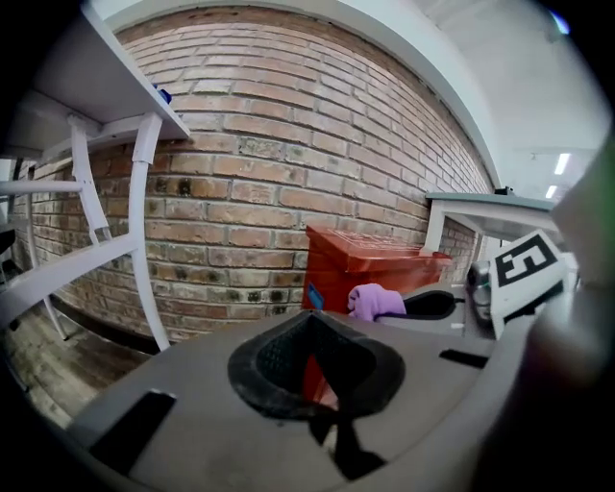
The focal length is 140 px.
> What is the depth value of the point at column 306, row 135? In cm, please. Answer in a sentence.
Looking through the camera, the point at column 306, row 135 is about 34.2 centimeters away.
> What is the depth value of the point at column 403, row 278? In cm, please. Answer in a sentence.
Looking through the camera, the point at column 403, row 278 is about 23.6 centimeters away.
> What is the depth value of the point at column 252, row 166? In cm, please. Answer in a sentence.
Looking through the camera, the point at column 252, row 166 is about 32.3 centimeters away.
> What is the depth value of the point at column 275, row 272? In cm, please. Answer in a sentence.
Looking through the camera, the point at column 275, row 272 is about 40.1 centimeters away.
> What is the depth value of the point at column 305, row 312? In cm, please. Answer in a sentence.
Looking through the camera, the point at column 305, row 312 is about 10.1 centimeters away.
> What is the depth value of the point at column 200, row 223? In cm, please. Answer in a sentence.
Looking through the camera, the point at column 200, row 223 is about 31.3 centimeters away.
